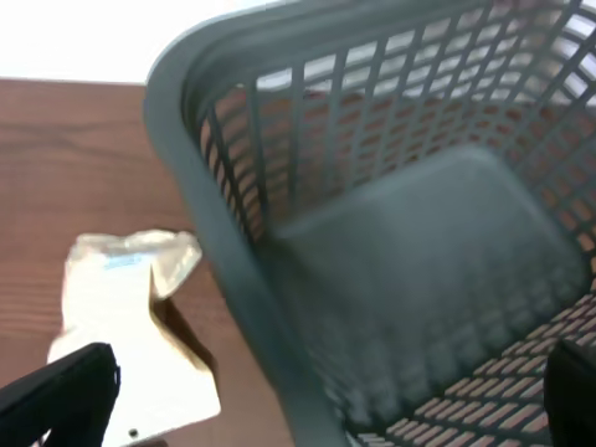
- Where in the image can you see the white packet?
- (127, 324)
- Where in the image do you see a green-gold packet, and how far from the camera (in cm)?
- There isn't a green-gold packet in this view.
